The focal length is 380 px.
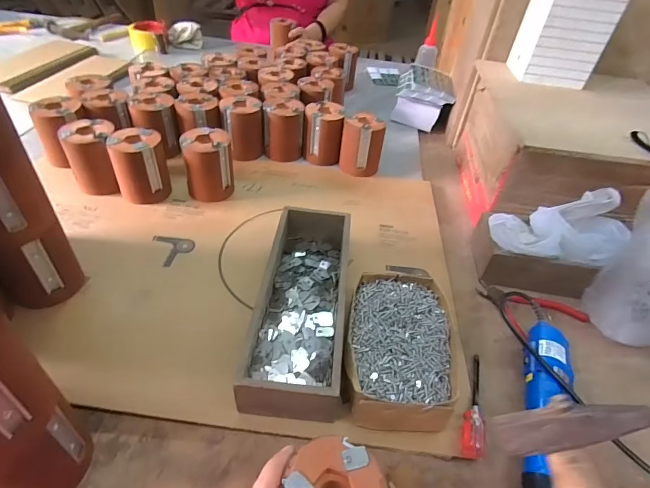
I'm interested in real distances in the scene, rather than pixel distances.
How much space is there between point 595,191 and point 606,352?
0.216 meters

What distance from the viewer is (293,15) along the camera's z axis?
1.289m

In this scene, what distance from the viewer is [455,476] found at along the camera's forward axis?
38.8 cm

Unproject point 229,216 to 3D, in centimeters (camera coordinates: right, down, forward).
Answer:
(-15.8, -4.6, 63.3)

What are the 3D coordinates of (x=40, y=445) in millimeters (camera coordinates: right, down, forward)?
(-221, 157, 298)

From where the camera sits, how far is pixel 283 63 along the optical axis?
87.8 cm

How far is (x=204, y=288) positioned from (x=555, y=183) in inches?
20.72

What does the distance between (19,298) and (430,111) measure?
32.98 inches

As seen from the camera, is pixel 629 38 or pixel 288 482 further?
pixel 629 38

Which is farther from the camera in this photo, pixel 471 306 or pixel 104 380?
pixel 471 306

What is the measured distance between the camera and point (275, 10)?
1285 millimetres

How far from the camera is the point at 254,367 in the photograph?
0.391m

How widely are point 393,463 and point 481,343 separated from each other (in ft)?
0.658

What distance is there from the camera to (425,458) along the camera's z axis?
39.7 centimetres

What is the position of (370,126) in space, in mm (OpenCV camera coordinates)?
(83, -213, 694)

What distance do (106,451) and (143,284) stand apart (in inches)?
8.06

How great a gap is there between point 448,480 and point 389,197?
453 millimetres

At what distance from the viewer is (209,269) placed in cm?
54.4

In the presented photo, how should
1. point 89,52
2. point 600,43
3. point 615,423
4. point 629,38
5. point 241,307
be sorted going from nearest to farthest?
point 615,423, point 241,307, point 600,43, point 629,38, point 89,52

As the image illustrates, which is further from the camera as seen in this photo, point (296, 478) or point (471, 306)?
point (471, 306)

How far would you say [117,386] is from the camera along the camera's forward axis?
16.37 inches

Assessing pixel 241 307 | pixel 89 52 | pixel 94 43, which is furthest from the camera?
pixel 94 43

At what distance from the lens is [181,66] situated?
82.1cm
